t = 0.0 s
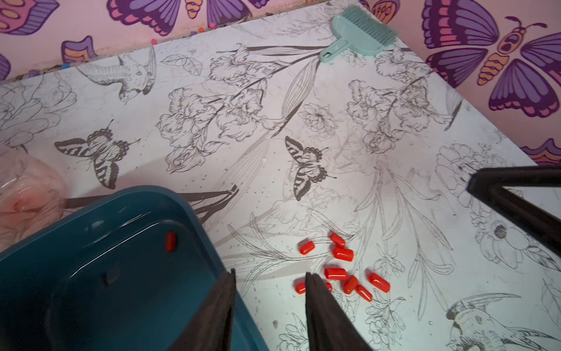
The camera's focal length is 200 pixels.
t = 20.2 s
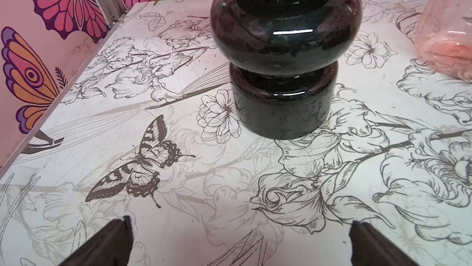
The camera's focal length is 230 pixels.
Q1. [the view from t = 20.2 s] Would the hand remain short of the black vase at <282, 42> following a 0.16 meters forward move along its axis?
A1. No

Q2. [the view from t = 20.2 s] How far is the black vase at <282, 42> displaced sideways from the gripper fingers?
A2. For the black vase at <282, 42>: 0.025 meters to the right.

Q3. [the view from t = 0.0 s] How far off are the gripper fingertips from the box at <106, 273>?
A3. Something like 0.197 meters.

